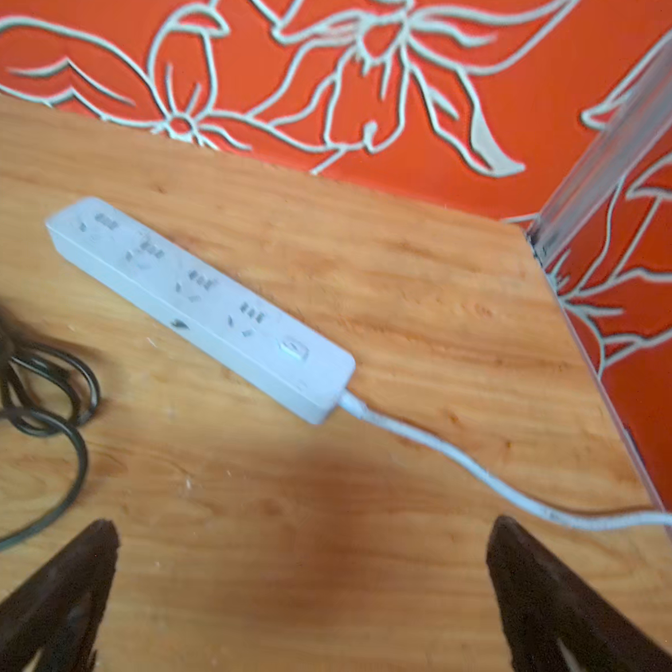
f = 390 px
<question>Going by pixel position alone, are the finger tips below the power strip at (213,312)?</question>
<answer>yes</answer>
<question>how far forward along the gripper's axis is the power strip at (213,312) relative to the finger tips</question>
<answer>16.6 cm</answer>
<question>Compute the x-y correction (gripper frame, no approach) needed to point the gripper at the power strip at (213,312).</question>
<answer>left: 6.1 cm, down: 2.1 cm</answer>
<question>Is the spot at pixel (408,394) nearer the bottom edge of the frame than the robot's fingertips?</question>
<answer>no</answer>
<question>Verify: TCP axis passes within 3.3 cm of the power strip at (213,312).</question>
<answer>no</answer>
